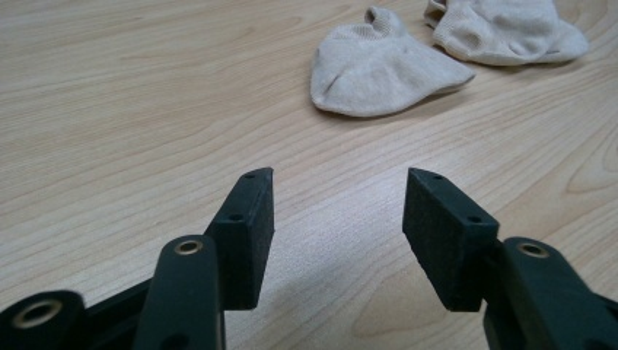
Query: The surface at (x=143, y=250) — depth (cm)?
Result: 13.0 centimeters from the camera.
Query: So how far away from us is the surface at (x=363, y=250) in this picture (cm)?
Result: About 13.2 centimeters from the camera.
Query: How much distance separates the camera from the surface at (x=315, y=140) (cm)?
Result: Roughly 17.2 centimeters.
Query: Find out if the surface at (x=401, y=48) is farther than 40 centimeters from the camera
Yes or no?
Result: no
